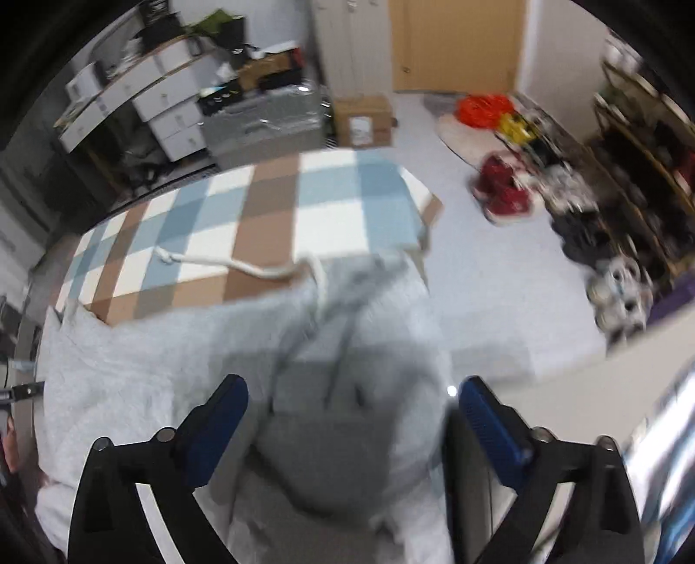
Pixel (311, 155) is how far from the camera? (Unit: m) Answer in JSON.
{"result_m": 0.29}
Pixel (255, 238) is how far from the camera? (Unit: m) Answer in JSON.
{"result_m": 0.23}
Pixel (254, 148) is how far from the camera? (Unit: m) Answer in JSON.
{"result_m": 0.83}
